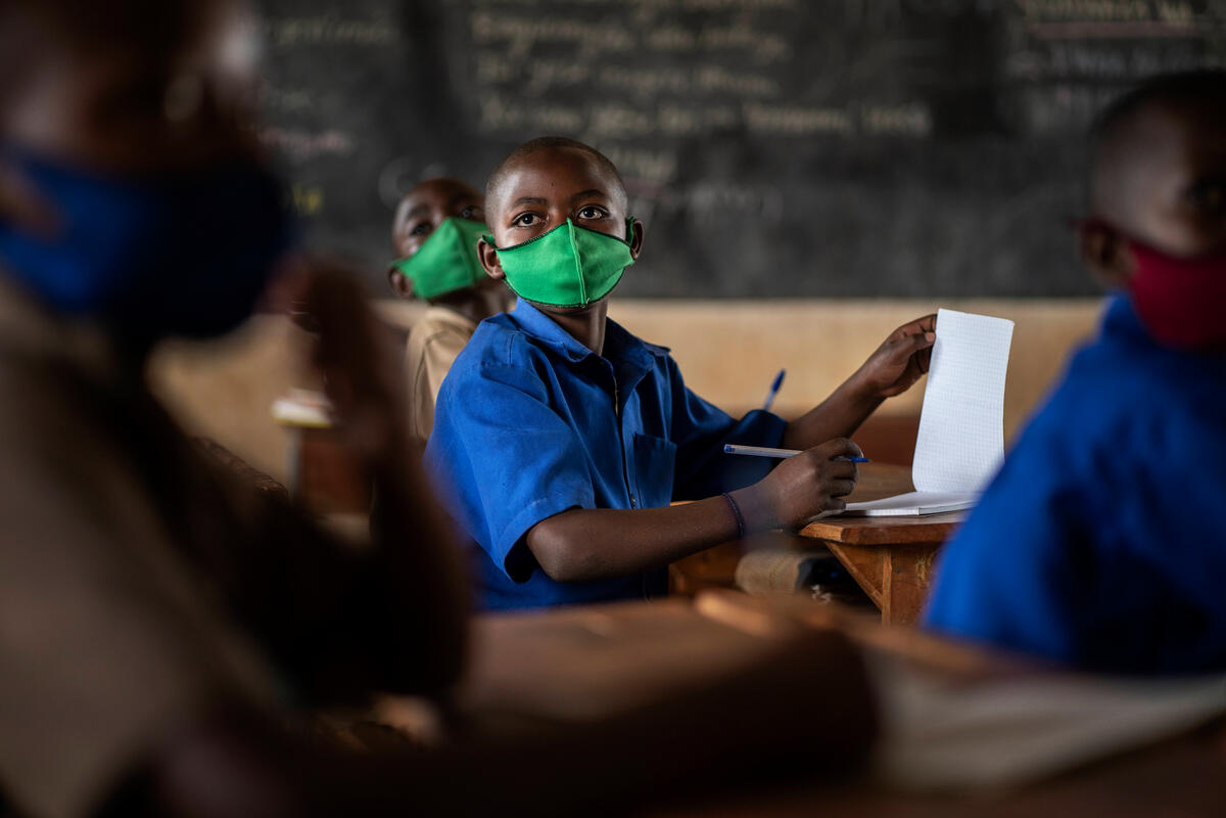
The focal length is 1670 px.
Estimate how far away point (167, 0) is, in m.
0.93
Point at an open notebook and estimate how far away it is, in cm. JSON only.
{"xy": [956, 419], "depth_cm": 166.8}
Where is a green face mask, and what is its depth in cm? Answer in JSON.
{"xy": [566, 265], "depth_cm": 161.1}
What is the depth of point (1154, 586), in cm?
109.5
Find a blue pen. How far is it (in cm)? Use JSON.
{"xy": [774, 453], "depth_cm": 166.2}
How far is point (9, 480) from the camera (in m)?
0.90
